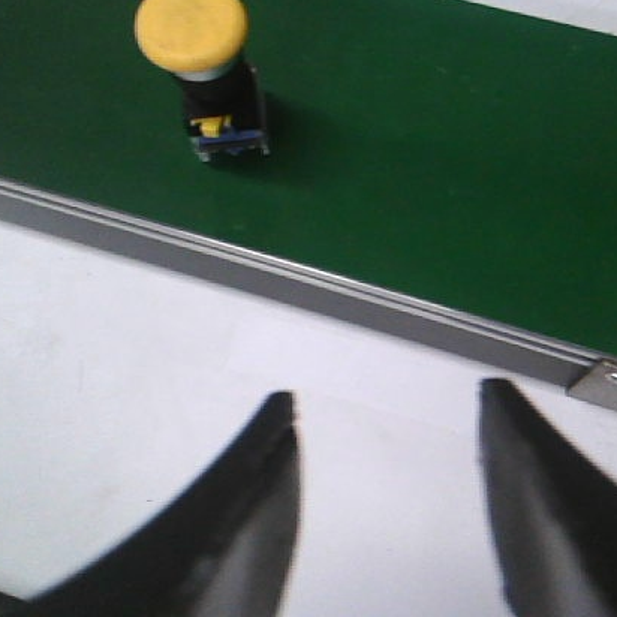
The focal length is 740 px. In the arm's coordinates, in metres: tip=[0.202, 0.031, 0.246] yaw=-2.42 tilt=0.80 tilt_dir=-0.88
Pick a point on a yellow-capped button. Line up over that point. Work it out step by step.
Yellow-capped button: at (192, 21)
Going straight down, the gripper lands at: (383, 536)
Gap right in the image ≈ -0.062 m
Gap up in the image ≈ 0.146 m
Image right, in the arm's axes = (cos(yaw), sin(yaw)) = (cos(-2.42), sin(-2.42)) = (-0.751, -0.661)
Image up, in the arm's axes = (-sin(yaw), cos(yaw)) = (0.661, -0.751)
Move = gap right · image right + gap up · image up = -0.062 · (-0.751, -0.661) + 0.146 · (0.661, -0.751) = (0.143, -0.069) m
New position = tip + move = (0.202, 0.031) + (0.143, -0.069) = (0.345, -0.038) m
Length of the move = √(0.143² + (-0.069)²) = 0.159 m
Already lined up (within 0.02 m)? 0.159 ≥ 0.02, so no
